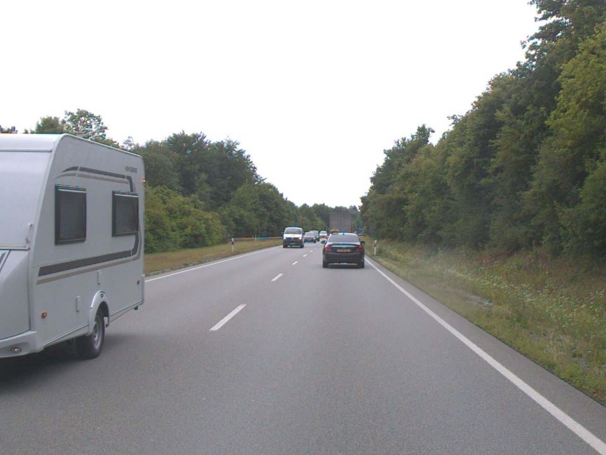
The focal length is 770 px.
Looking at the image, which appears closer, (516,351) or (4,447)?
(4,447)

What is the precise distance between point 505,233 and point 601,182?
39.0 feet

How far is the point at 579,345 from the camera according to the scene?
9.94 m

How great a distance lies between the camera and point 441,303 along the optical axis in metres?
16.8

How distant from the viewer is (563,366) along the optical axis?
8530 millimetres

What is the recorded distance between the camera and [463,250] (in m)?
40.1

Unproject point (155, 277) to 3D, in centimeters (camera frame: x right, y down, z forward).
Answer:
(-232, 75, 1223)

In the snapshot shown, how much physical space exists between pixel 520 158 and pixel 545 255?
184 inches

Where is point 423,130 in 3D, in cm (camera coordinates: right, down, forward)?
(1248, -958, 7873)

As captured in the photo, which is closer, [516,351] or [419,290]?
[516,351]

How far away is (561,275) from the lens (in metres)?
22.3

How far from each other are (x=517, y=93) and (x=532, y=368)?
25.9 meters

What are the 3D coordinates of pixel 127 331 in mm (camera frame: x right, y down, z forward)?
(-2403, 1362, 10677)

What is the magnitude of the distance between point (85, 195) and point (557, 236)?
19477 millimetres

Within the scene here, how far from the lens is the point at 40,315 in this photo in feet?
28.3

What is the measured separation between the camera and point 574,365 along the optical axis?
8314 millimetres

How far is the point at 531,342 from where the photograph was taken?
33.6 feet

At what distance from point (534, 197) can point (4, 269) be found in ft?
64.2

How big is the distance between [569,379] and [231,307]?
8796mm

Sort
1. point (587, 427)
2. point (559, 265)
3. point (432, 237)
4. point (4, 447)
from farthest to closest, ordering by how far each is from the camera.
point (432, 237) > point (559, 265) > point (587, 427) > point (4, 447)

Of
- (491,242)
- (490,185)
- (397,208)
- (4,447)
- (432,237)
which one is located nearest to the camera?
(4,447)

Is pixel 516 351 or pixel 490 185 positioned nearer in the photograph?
pixel 516 351

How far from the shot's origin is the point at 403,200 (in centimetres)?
6856
